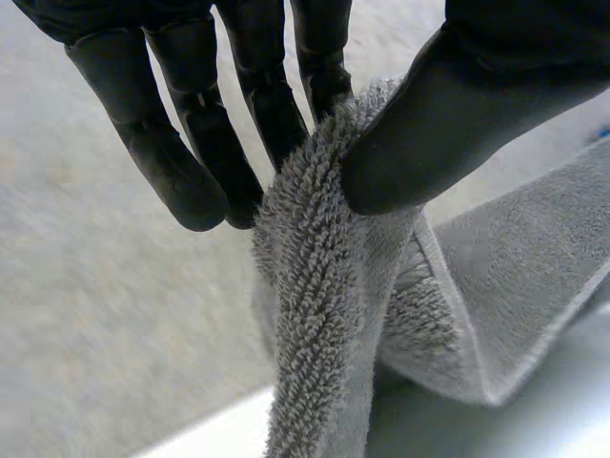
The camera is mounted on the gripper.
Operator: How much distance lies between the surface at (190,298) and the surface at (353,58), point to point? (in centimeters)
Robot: 60.2 cm.
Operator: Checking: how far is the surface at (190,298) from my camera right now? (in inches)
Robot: 22.7 in.
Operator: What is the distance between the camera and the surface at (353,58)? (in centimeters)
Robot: 80.9 cm.
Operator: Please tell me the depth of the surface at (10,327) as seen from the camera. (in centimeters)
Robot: 46.9 cm.
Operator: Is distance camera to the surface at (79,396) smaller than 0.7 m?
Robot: Yes.
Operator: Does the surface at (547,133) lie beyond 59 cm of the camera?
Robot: Yes.
